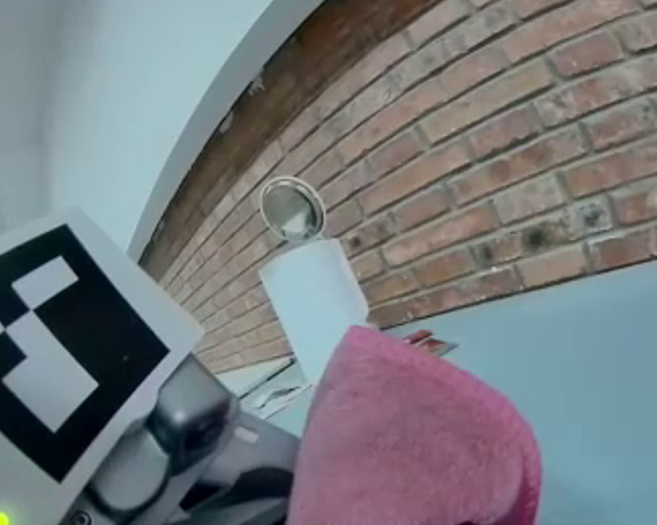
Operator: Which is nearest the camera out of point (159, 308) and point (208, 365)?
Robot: point (159, 308)
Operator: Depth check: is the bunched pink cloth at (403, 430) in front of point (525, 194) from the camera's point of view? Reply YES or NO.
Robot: YES
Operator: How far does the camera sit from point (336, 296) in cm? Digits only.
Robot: 48.0
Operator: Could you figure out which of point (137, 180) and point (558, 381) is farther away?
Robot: point (137, 180)
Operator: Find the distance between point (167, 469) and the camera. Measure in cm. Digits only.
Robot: 7.4
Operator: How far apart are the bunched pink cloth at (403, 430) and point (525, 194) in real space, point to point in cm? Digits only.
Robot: 50.3
